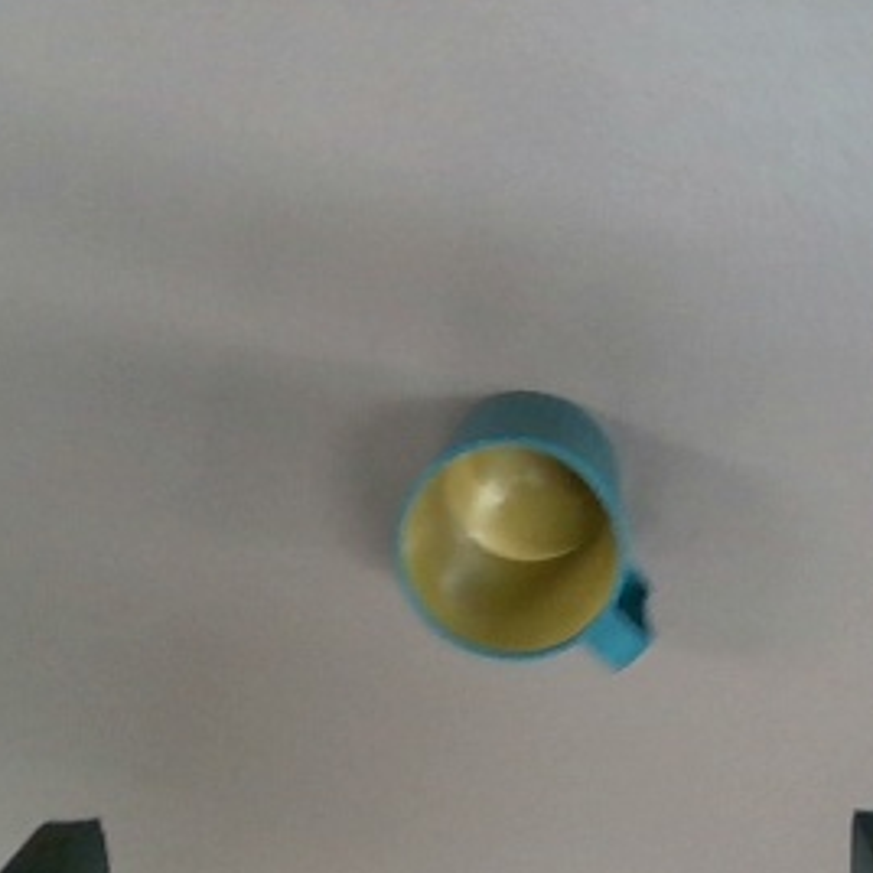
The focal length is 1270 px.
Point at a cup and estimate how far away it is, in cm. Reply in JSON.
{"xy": [516, 568], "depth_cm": 52.7}
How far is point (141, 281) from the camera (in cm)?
52.6
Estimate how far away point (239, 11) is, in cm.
50.3
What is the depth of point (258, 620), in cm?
54.9
